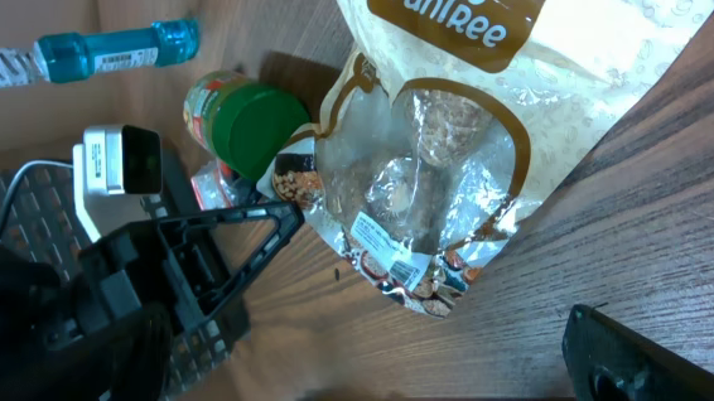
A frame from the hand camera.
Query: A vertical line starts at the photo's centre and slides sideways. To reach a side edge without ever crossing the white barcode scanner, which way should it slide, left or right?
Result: Right
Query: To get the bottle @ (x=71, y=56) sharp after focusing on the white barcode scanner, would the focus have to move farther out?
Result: Yes
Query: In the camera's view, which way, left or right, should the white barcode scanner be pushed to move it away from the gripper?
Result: Left
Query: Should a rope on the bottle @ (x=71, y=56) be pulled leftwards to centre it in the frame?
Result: No
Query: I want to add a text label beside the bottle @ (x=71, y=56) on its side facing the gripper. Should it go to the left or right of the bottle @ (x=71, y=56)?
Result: Right
